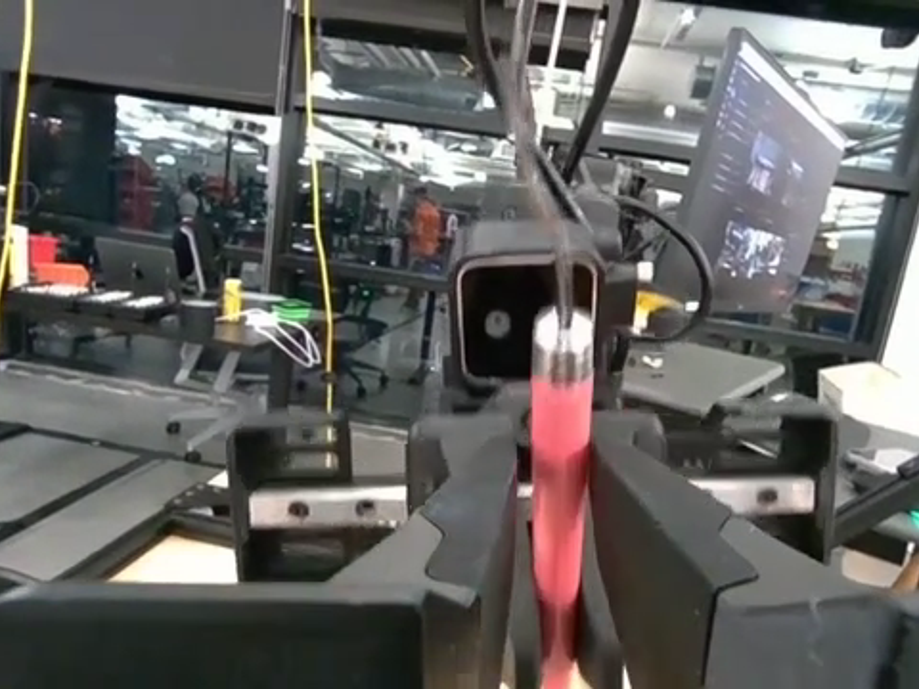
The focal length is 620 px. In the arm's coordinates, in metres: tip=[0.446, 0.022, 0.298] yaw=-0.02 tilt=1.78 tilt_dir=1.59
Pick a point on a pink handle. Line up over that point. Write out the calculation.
Pink handle: pixel (558, 557)
Where the gripper would land: (537, 518)
Offset right in the picture ≈ 0.004 m
Offset up in the picture ≈ -0.002 m
Picture right, in the arm's axes = (cos(yaw), sin(yaw)) = (cos(-0.02), sin(-0.02)) = (1.000, -0.020)
Picture up, in the arm's axes = (-sin(yaw), cos(yaw)) = (0.020, 1.000)
Move = offset right × picture right + offset up × picture up = 0.004 × (1.000, -0.020) + (-0.002) × (0.020, 1.000) = (0.004, -0.002) m
Goal = tip + move = (0.446, 0.022) + (0.004, -0.002) = (0.450, 0.020) m
Distance to move = √(0.004² + (-0.002)²) = 0.004 m
Lined up before the move (within 0.02 m)? 0.004 < 0.02, so yes
